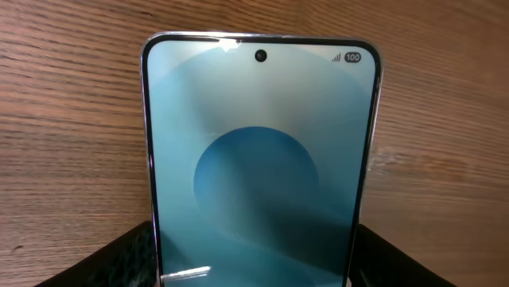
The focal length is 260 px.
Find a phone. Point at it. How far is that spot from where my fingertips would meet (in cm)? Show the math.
Where the fingertips would meet: pixel (252, 235), depth ~ 9.5 cm
Phone: pixel (260, 100), depth ~ 7.7 cm
Ahead = object depth - fingertip depth = 7.7 - 9.5 = -1.8 cm
Right of the fingertips ~ 0.3 cm
Down from the fingertips ~ -4.7 cm
Distance = sqrt(ahead**2 + right**2 + down**2) = sqrt((-1.8)**2 + 0.3**2 + (-4.7)**2) = 5.0 cm
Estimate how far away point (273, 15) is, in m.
0.121
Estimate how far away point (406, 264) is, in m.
0.064
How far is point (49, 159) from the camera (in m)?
0.104
